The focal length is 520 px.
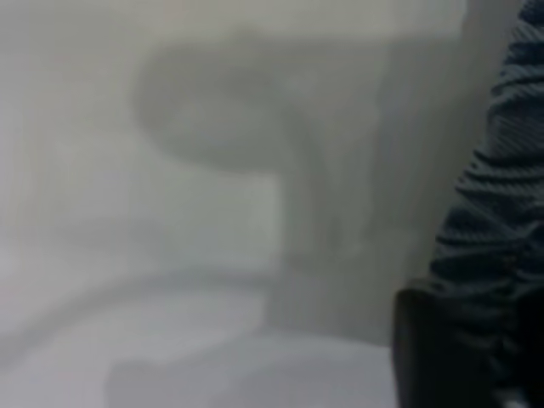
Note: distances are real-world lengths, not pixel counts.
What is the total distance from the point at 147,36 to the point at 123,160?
0.026 metres

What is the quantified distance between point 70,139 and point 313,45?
0.053 m

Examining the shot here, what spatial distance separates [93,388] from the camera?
0.352 feet

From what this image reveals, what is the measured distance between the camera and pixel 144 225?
10.7 centimetres

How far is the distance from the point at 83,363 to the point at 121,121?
50 mm

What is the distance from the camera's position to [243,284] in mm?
108

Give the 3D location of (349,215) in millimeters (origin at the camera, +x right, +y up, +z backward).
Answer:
(15, -1, -106)

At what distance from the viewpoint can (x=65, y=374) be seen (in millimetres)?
107

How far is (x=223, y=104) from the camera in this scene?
10.6 cm

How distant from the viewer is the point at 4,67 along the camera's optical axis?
0.103 metres

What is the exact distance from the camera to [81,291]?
0.107 m

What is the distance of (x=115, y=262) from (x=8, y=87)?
0.131 ft

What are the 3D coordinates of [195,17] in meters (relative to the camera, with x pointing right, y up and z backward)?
(-0.017, 0.039, -0.106)

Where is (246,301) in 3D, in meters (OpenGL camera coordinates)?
(-0.007, -0.019, -0.109)

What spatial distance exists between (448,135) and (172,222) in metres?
0.059

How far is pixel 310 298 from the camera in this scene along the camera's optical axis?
0.358 feet

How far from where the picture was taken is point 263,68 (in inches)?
4.15
